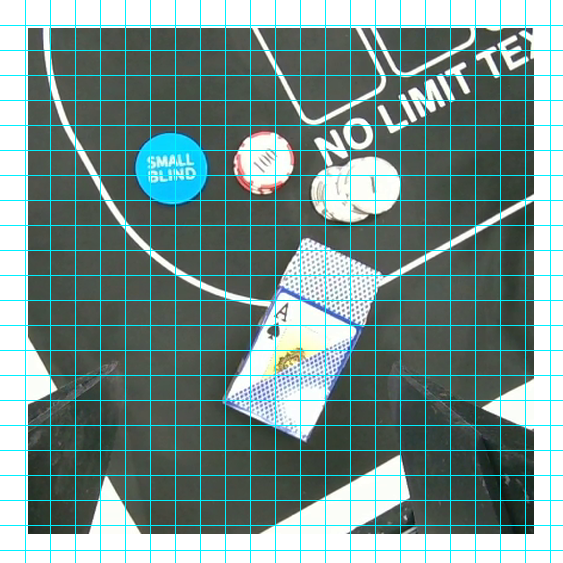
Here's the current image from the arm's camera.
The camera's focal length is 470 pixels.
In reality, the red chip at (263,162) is 2 in wide.
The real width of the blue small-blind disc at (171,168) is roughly 2 in.
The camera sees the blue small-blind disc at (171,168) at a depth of 13 in.
